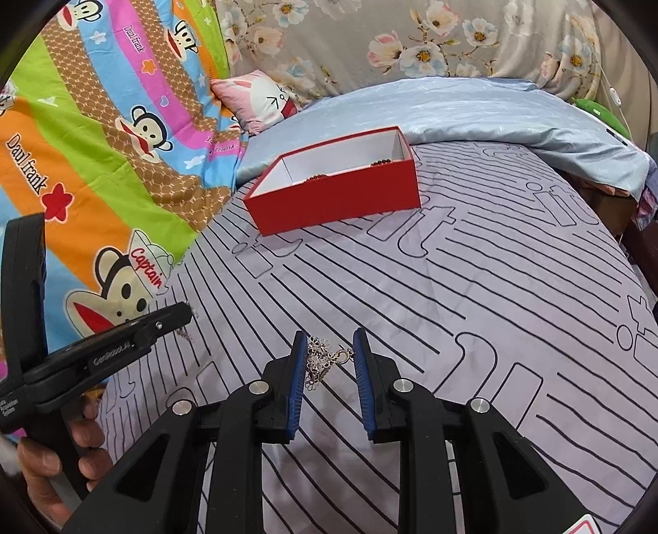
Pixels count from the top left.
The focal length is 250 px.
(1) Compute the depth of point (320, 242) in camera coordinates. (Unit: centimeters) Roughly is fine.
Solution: Around 31 centimeters.
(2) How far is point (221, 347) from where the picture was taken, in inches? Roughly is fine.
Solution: Around 9 inches.
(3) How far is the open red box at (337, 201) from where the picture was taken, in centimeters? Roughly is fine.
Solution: Around 31 centimeters.
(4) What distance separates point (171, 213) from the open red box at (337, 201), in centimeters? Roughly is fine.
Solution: Around 39 centimeters.
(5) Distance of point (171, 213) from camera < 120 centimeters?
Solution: Yes.
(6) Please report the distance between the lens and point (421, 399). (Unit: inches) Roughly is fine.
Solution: Around 3 inches.
